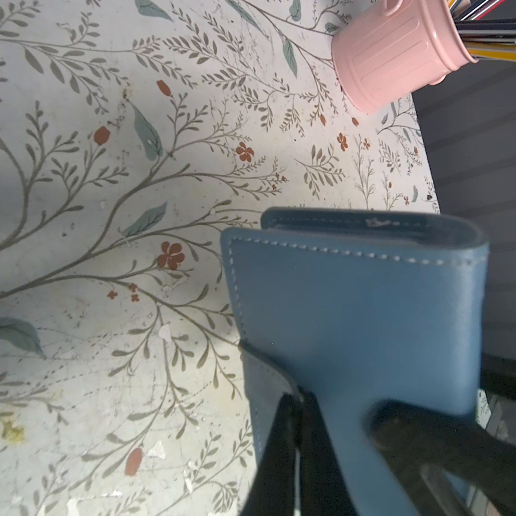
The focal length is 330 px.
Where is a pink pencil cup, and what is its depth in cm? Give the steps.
Location: (397, 50)
Opposite edges: (333, 64), (449, 11)
Apparent size = √((449 - 333)² + (64 - 11)²) = 128 px
Real size ≈ 11.2 cm
Depth = focal length · real size / apparent size = 330 · 11.2 / 128 = 28.9 cm
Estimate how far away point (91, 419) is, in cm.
14.6
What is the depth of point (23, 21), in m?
0.154
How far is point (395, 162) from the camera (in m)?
0.402
